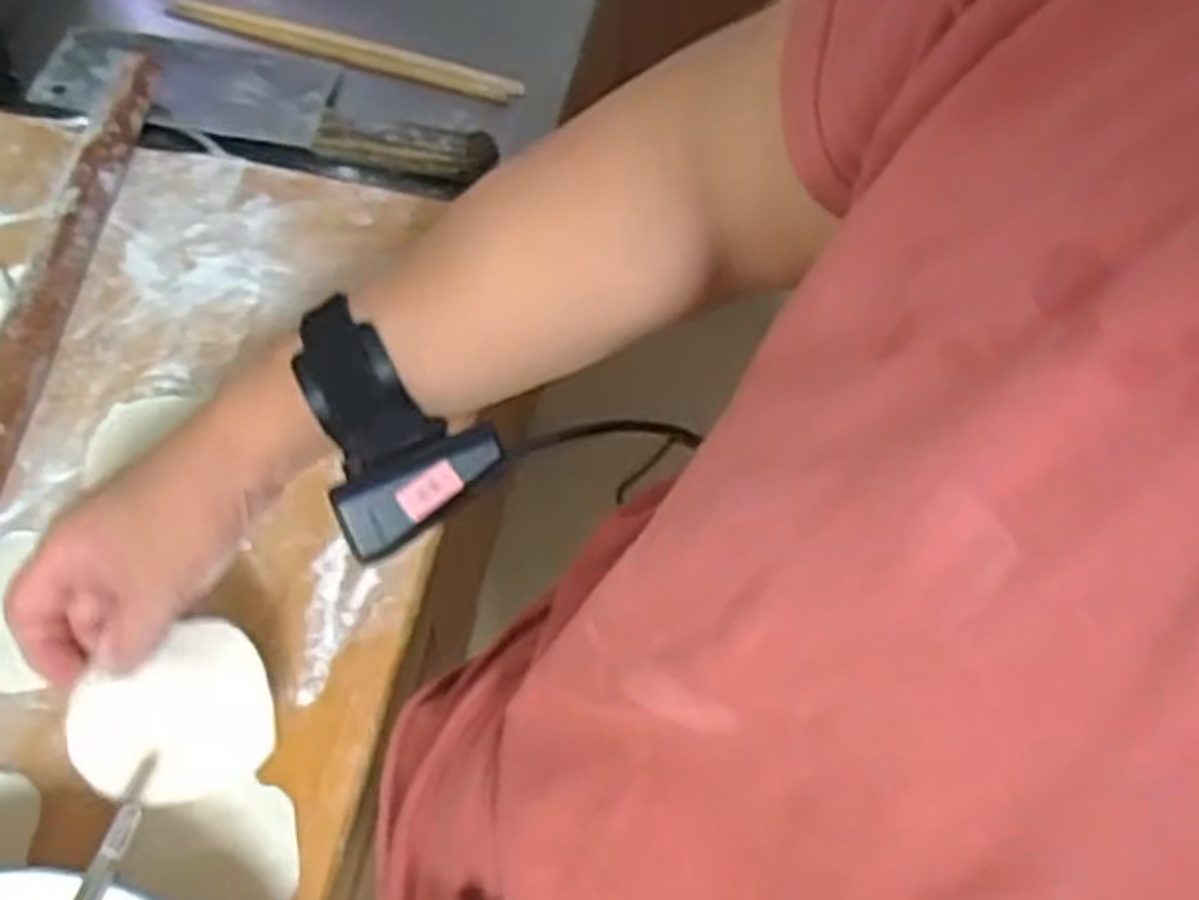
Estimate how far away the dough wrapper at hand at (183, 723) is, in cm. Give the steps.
Edges: (65, 712), (275, 712)
Physical size: about 8.6 cm
Apparent size = 275 - 65 = 210 px
Focal length: about 1180 px
Distance from the camera = focal length * physical size / apparent size = 1180 * 8.6 / 210 = 48.3 cm
